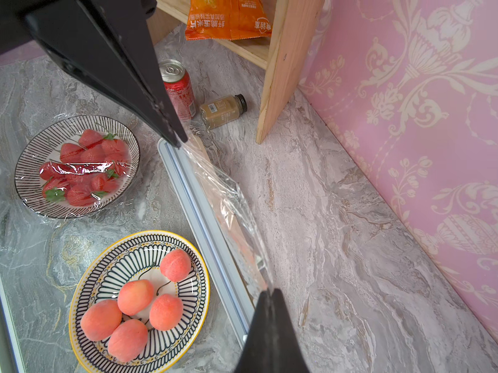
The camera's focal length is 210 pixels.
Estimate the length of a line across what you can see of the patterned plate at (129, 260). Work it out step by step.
Real span ≈ 20.7 cm
Edge pixels: (72, 301), (208, 301)
Span in pixels = 208 - 72 = 136 px
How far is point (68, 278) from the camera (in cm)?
36.3
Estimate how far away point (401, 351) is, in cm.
40.4
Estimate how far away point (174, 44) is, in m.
0.586
